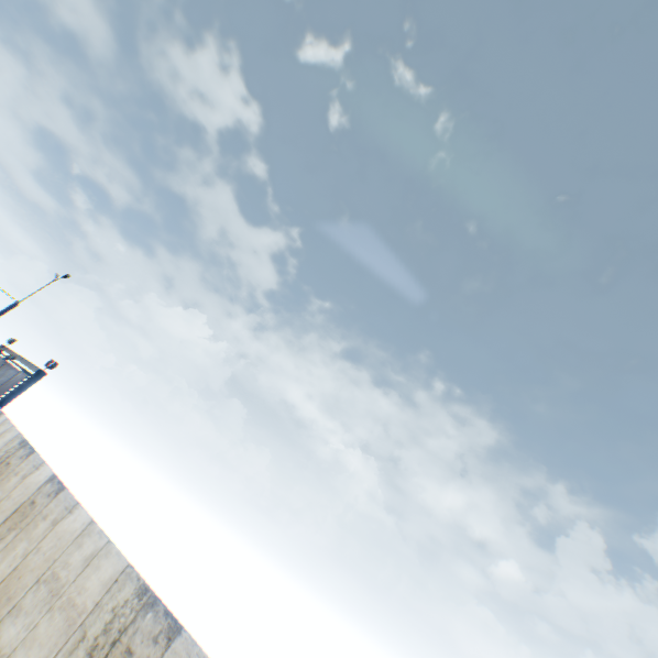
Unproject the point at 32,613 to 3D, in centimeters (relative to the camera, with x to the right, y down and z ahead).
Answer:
(-718, 689, 889)

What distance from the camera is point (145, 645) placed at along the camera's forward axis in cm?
736

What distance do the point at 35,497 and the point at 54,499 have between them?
1.00 m

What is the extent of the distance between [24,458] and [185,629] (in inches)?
445

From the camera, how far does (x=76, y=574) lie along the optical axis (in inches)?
364

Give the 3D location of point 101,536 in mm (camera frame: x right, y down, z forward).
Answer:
(-6157, 5618, 9861)

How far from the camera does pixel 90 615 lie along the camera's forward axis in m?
8.28

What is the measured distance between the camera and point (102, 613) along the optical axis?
8211mm

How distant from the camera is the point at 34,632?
335 inches

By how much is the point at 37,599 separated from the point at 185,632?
4.82 metres

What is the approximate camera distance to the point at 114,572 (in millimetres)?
8871

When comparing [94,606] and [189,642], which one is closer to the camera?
[189,642]

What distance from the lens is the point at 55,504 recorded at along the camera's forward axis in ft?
37.8

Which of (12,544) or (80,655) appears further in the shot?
(12,544)

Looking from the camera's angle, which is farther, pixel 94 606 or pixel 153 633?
pixel 94 606

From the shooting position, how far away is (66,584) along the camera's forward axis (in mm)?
9130

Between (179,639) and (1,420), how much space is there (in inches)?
644

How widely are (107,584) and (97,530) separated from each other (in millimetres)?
1834

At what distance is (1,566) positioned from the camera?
10.4 meters

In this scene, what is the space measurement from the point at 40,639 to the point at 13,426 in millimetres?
11586

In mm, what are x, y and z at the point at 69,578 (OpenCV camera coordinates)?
(-6550, 6299, 9237)

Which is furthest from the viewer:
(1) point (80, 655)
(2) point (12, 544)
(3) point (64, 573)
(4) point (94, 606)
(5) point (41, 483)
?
(5) point (41, 483)

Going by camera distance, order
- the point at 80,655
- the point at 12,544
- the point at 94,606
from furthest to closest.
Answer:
the point at 12,544
the point at 94,606
the point at 80,655
